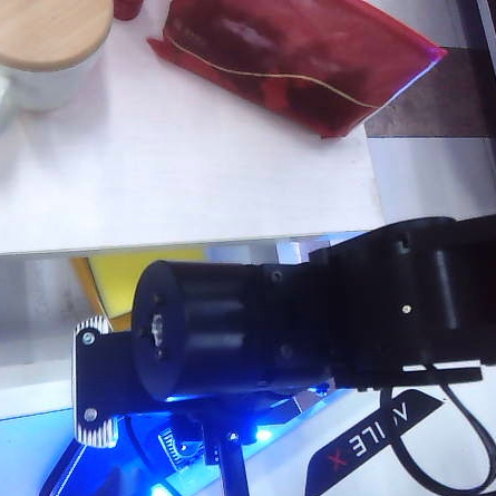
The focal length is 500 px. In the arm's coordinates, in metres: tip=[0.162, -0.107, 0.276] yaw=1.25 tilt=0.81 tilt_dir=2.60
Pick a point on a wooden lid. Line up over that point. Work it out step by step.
Wooden lid: at (22, 33)
Going straight down, the gripper lands at: (73, 431)
Gap right in the picture ~ -0.050 m
Gap up in the picture ~ 0.228 m
Picture right, in the arm's axes = (cos(yaw), sin(yaw)) = (cos(1.25), sin(1.25)) = (0.315, 0.949)
Picture up, in the arm's axes = (-sin(yaw), cos(yaw)) = (-0.949, 0.315)
Move = gap right * picture right + gap up * picture up = -0.050 * (0.315, 0.949) + 0.228 * (-0.949, 0.315) = (-0.232, 0.024) m
Target = tip + move = (0.162, -0.107) + (-0.232, 0.024) = (-0.070, -0.083) m
Distance to move = sqrt((-0.232)**2 + 0.024**2) = 0.233 m
Lined up to begin with (within 0.02 m)? 0.233 >= 0.02, so no
